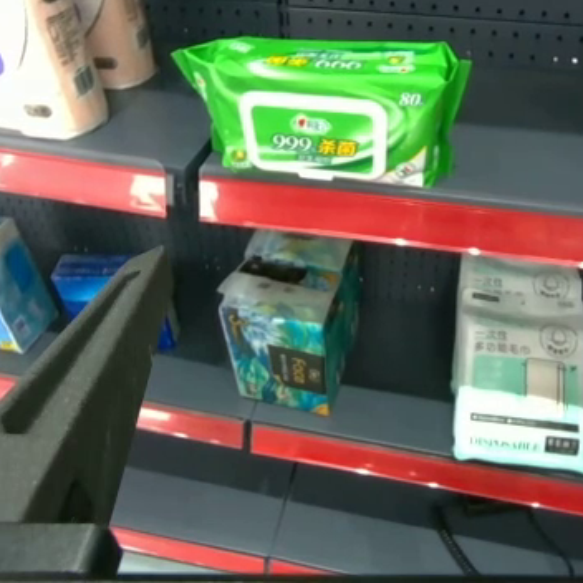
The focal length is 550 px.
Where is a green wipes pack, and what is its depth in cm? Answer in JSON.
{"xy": [317, 110], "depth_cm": 40.1}
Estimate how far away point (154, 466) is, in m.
1.035
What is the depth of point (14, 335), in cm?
76.6
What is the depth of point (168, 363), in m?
0.796
